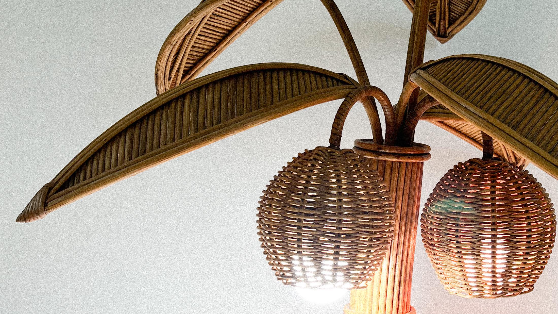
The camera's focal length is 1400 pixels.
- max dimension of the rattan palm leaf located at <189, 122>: 37 centimeters.
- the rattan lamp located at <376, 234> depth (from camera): 150 centimeters.
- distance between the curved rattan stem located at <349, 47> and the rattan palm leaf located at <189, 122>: 27 centimeters.
